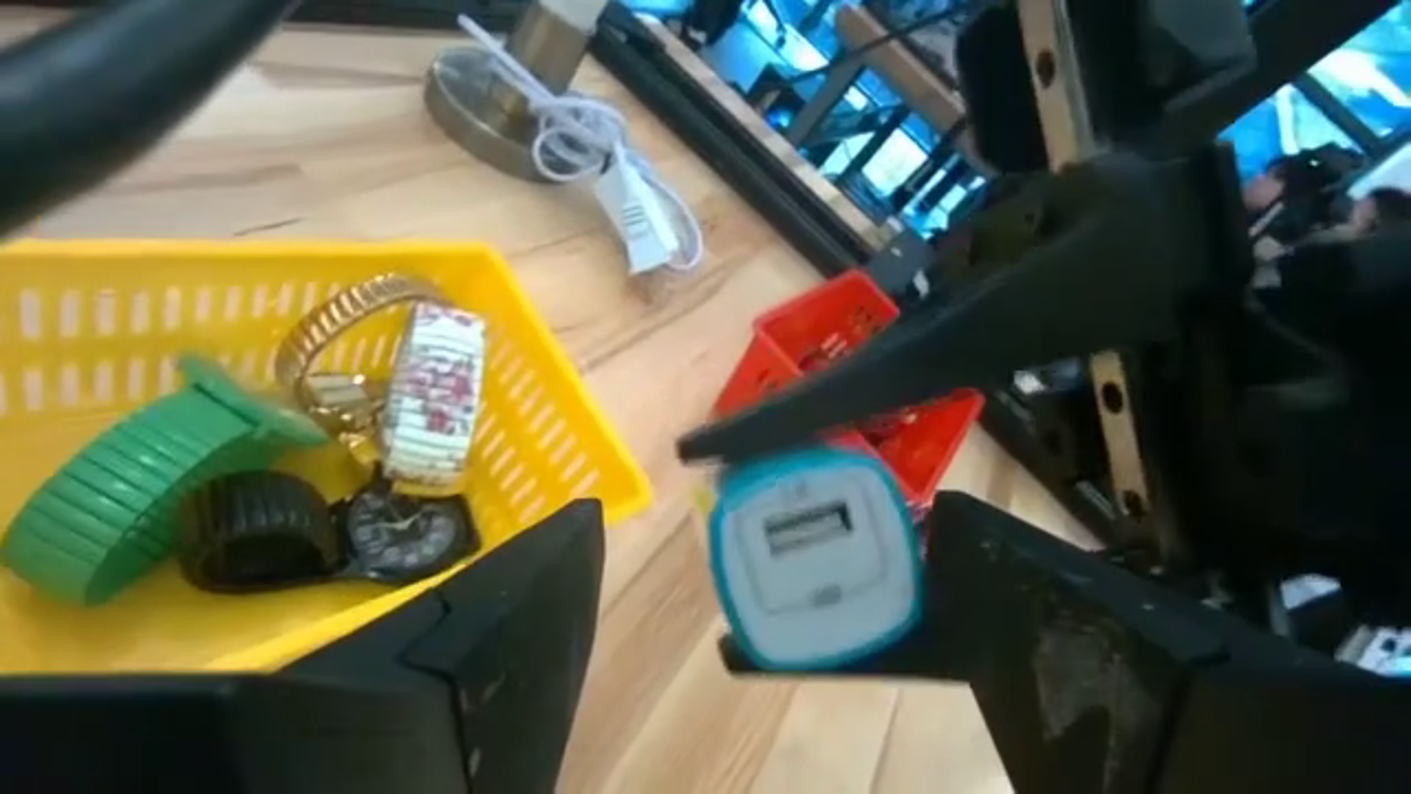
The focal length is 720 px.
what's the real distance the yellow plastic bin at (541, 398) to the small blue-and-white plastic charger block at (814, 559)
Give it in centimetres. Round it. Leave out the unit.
15

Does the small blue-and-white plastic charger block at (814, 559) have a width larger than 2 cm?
Yep.

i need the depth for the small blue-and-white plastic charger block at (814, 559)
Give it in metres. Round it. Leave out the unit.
0.11

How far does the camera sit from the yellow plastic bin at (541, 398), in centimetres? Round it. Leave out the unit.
24

